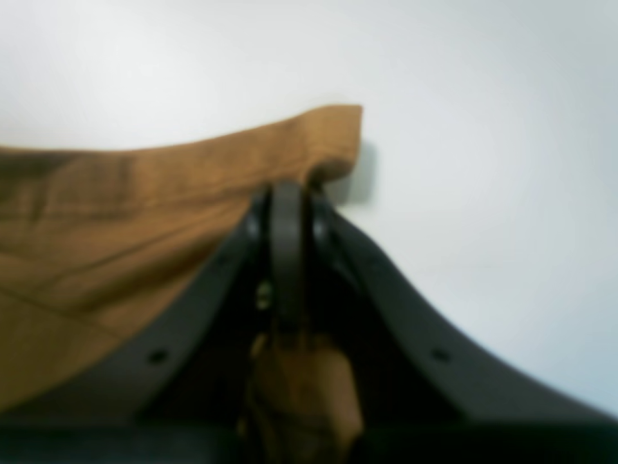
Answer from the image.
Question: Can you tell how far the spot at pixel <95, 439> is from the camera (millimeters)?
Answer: 36 millimeters

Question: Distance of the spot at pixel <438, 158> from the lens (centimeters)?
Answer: 14.1 centimeters

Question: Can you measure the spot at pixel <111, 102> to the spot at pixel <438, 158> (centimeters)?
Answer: 13.1 centimeters

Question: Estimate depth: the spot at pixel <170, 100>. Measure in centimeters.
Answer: 13.8 centimeters

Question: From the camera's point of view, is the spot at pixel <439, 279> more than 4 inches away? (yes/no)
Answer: Yes

